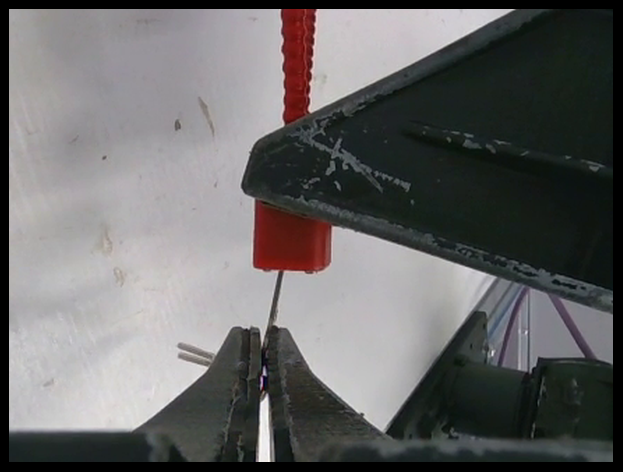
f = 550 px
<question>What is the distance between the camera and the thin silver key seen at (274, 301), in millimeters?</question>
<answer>248 mm</answer>
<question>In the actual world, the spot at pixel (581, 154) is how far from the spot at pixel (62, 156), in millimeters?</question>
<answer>139 mm</answer>
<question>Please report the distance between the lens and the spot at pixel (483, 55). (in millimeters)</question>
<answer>117 mm</answer>
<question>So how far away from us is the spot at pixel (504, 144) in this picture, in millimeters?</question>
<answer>112 mm</answer>
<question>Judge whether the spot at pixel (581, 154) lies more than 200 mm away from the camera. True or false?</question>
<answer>false</answer>
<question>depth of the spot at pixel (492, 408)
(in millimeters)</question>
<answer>430 mm</answer>
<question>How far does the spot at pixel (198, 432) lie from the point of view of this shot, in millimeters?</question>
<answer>74 mm</answer>
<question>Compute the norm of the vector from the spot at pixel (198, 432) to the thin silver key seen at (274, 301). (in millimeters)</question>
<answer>174 mm</answer>
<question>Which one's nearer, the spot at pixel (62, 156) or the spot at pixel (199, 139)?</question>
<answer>the spot at pixel (62, 156)</answer>
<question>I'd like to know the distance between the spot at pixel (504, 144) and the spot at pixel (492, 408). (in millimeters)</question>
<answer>368 mm</answer>
